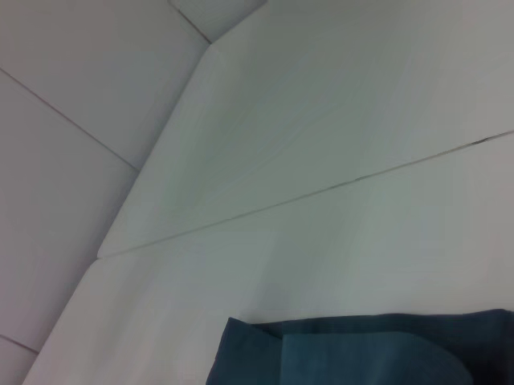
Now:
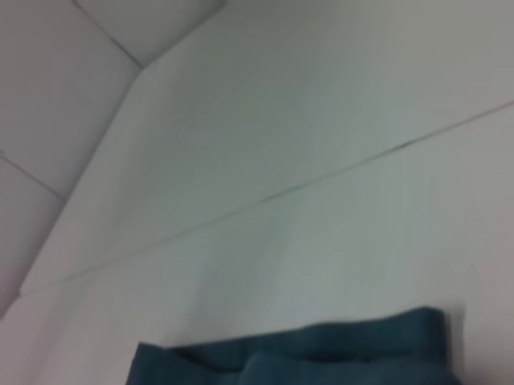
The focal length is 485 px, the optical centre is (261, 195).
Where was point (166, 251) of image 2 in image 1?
[238, 230]
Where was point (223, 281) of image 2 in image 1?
[296, 264]
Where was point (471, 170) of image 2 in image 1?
out of view
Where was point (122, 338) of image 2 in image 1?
[198, 308]
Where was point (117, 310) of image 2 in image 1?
[193, 281]
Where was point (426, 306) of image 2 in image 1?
[501, 309]
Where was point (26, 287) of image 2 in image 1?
[103, 252]
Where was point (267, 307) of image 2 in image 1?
[340, 293]
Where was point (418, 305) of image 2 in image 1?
[493, 306]
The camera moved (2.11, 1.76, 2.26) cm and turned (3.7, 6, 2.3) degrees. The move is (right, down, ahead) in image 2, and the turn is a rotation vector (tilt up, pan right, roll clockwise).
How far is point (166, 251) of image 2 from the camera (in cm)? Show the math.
Match in image 1: (238, 230)
Lens distortion: small
With the camera's turn undone = (238, 230) rotated by (-3.7, -6, -2.3) degrees = (188, 264)
Parallax in x = 188 - 166 = 22 px
Pixels from centre = 188 - 261 = -73 px
Depth = (focal length * move right - pixels from centre * move ahead) / parallax = (485 * 2.11 - (-73) * 2.26) / 22 = (1023.35 - (-164.98)) / 22 = 1188.33 / 22 = 54.0 cm
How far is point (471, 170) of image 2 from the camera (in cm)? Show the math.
Match in image 1: out of view, so can't triangulate
Estimated depth ≈ 31.4 cm
